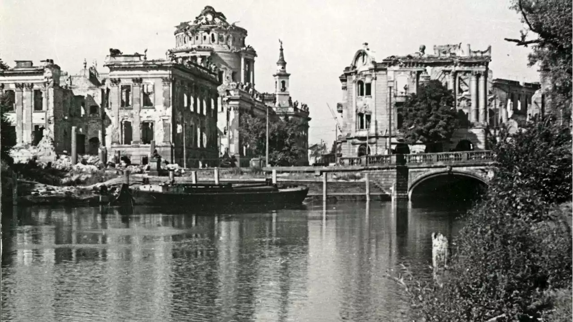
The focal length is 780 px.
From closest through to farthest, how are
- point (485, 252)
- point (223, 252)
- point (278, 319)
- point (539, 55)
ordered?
1. point (485, 252)
2. point (278, 319)
3. point (539, 55)
4. point (223, 252)

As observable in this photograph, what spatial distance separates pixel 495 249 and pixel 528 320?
186cm

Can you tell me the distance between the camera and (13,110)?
246ft

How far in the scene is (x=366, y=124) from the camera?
7931cm

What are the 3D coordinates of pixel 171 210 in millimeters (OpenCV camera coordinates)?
(-8211, 3521, 55688)

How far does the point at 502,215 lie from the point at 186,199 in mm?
40685

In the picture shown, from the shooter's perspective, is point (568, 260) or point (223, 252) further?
point (223, 252)

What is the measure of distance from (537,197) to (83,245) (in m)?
22.6

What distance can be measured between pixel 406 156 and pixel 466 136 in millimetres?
14417

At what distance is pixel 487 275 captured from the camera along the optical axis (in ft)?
56.1

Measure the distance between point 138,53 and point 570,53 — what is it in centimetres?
5996

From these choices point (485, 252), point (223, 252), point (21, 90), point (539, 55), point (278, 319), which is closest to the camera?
point (485, 252)

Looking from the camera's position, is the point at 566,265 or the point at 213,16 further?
the point at 213,16

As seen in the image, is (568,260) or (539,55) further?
(539,55)

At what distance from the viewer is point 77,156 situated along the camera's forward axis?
70312mm

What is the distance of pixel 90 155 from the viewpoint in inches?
3012

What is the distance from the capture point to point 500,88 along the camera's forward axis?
79.7 m

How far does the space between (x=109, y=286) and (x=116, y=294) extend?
1475 millimetres

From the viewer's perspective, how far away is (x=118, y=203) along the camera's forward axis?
57219mm

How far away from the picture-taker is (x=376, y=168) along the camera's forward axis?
220ft

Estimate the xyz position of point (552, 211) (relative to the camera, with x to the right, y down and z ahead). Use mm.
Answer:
(7298, 1390, 21391)

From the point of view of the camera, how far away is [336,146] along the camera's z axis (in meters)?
79.7

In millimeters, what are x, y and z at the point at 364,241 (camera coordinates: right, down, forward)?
(3906, 4029, 38938)
